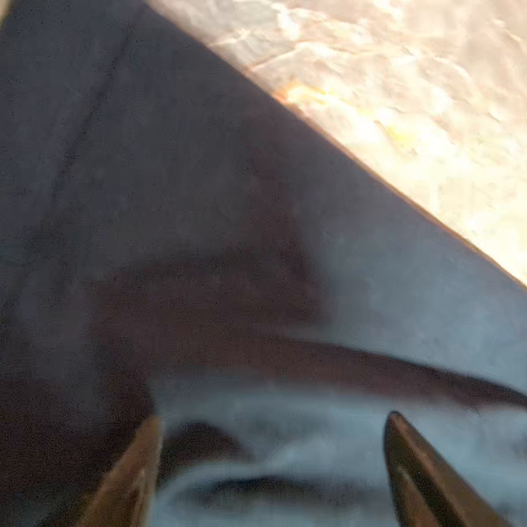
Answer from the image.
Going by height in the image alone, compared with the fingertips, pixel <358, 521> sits lower.
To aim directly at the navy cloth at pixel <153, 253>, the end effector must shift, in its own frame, up.
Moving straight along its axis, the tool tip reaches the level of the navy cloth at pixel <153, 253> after 33 millimetres.
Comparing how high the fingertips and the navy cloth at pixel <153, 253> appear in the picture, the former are lower.
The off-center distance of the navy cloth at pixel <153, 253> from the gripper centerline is 40 millimetres to the left.
